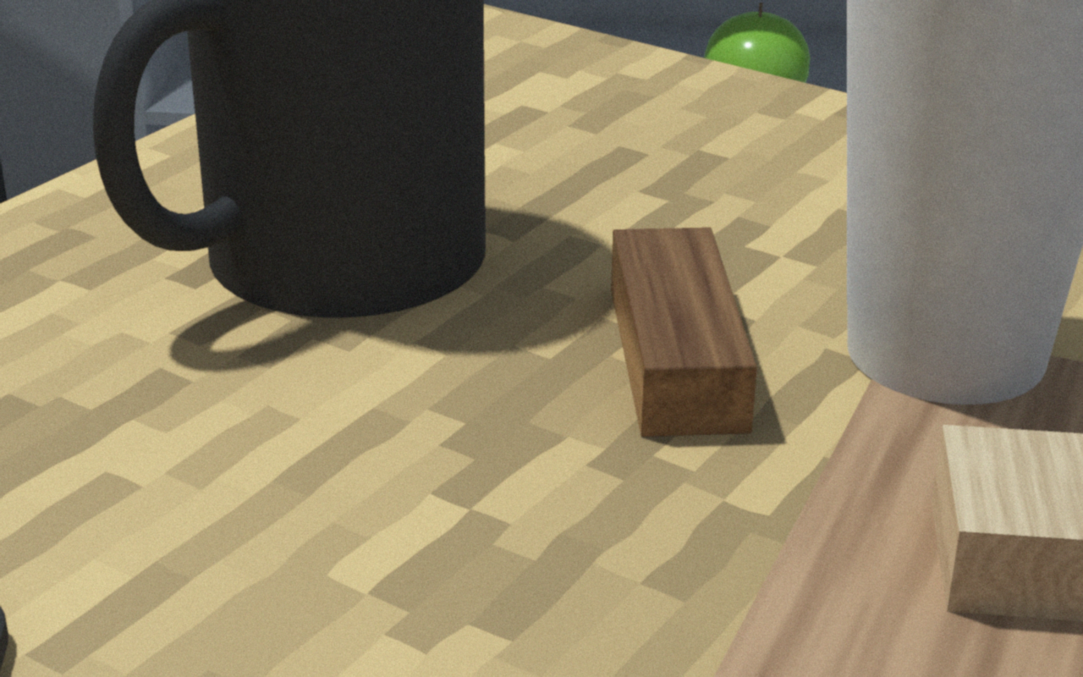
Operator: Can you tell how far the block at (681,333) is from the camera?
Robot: The distance between the camera and the block at (681,333) comes out to 43.2cm.
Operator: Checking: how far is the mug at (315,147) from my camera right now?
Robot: The mug at (315,147) appears at a camera distance of 45.1cm.
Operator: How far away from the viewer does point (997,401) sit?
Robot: The distance from the camera to point (997,401) is 44.2cm.
